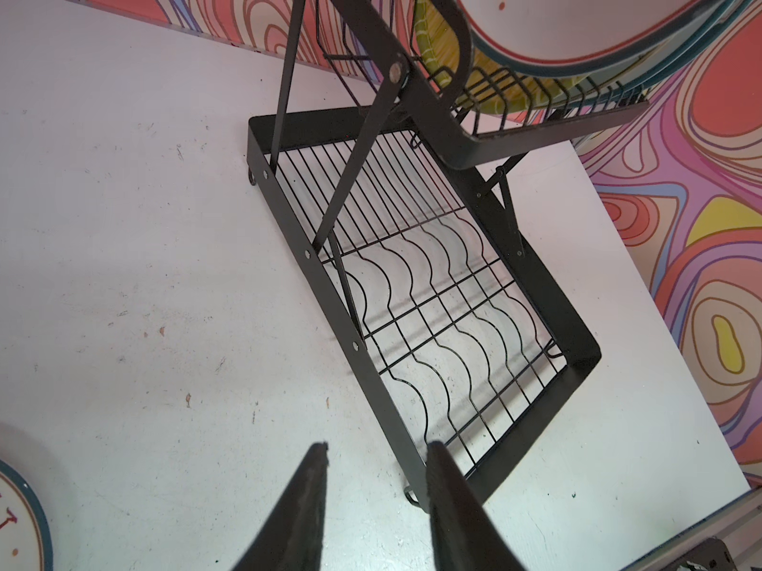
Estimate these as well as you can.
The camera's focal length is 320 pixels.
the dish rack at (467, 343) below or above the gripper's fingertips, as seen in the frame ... above
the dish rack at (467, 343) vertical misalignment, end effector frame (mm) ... down: 157
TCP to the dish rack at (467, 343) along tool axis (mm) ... 261
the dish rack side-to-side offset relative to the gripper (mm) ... right: 117
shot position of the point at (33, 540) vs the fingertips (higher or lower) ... lower
